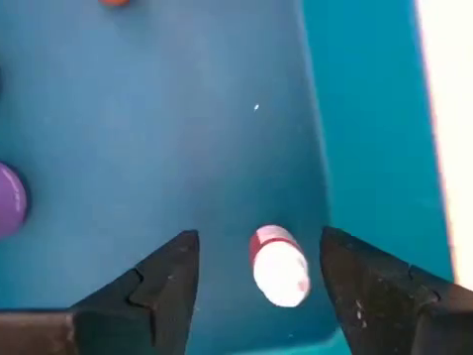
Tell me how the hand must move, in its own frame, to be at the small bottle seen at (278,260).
The move that takes the tool tip to the small bottle seen at (278,260), in its own frame, is 0.6 cm right, 0.2 cm down and 1.1 cm back.

